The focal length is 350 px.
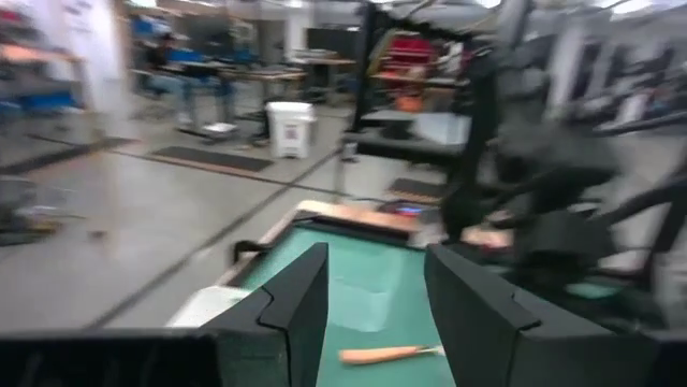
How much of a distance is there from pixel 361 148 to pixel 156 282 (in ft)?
4.878

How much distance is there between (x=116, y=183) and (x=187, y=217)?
3.272 feet

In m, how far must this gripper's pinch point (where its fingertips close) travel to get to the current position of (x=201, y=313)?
0.433

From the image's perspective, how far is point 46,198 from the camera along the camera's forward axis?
269.7cm

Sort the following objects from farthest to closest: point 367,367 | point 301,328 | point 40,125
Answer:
point 40,125, point 367,367, point 301,328

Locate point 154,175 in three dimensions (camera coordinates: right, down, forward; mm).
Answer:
(-1832, -199, 3288)

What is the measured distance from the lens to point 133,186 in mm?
3057

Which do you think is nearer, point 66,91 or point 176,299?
point 176,299

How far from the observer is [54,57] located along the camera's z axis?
3.614 metres

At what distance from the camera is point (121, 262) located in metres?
2.051

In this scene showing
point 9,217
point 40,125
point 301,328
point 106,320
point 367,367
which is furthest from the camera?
point 40,125

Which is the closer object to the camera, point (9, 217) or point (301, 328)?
point (301, 328)

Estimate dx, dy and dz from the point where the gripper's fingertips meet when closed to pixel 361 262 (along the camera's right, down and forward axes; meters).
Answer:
(0.019, 0.114, 0.591)

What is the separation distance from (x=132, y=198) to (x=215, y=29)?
2.308m

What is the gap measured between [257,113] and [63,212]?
9.180 ft

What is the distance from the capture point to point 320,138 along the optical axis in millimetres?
4930

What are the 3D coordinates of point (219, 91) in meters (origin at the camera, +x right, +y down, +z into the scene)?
(-1.656, -1.364, 4.516)

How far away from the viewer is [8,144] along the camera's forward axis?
130.08 inches

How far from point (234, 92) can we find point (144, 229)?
9.073 feet

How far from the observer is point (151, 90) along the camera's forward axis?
188.96 inches

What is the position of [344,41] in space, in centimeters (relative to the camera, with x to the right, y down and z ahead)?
(-4.2, -256.1, 572.2)

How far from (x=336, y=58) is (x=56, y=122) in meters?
4.043

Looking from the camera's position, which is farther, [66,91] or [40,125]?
[40,125]

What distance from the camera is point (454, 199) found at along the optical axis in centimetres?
68.5

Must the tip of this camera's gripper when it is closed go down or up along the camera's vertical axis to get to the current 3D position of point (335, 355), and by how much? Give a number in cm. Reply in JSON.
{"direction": "down", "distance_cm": 20.2}

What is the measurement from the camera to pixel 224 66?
4204 millimetres

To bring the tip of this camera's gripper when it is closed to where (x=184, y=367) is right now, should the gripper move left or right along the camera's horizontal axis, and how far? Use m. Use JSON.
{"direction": "left", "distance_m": 0.027}
